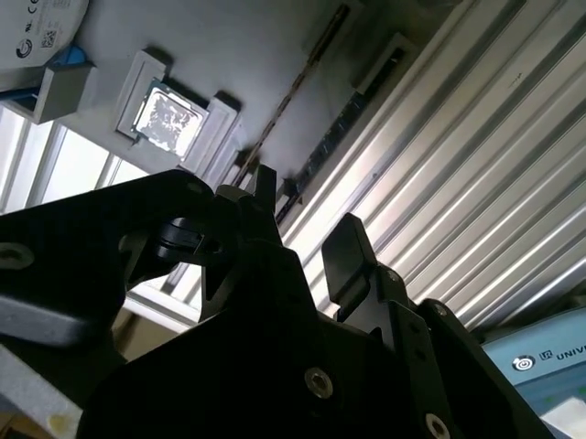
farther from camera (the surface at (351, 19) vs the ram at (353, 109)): The ram at (353, 109).
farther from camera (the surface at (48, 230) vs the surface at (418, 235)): The surface at (418, 235).
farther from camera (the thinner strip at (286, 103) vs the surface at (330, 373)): The thinner strip at (286, 103).
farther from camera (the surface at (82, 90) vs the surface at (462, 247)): The surface at (462, 247).
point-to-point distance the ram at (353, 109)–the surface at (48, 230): 18.3cm.
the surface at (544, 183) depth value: 25.2cm.
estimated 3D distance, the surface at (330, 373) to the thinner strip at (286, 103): 18.7cm.
